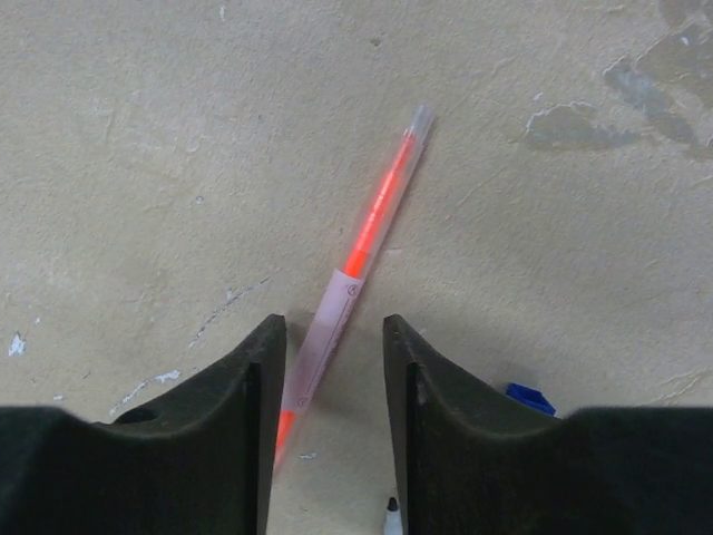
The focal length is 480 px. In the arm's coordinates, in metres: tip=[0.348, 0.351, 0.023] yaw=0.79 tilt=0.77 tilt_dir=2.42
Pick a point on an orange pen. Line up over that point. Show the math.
Orange pen: pixel (348, 279)
Where the gripper would land: (335, 320)
Error right in the picture ≈ 0.004 m
Error up in the picture ≈ 0.014 m
Picture right, in the arm's axes = (cos(yaw), sin(yaw)) = (cos(0.79), sin(0.79)) = (0.704, 0.710)
Picture up, in the arm's axes = (-sin(yaw), cos(yaw)) = (-0.710, 0.704)
Move = error right × picture right + error up × picture up = 0.004 × (0.704, 0.710) + 0.014 × (-0.710, 0.704) = (-0.007, 0.013) m
New position = tip + move = (0.348, 0.351) + (-0.007, 0.013) = (0.341, 0.364) m
Length of the move = √((-0.007)² + 0.013²) = 0.015 m
Lined up before the move (within 0.02 m)? 0.015 < 0.02, so yes
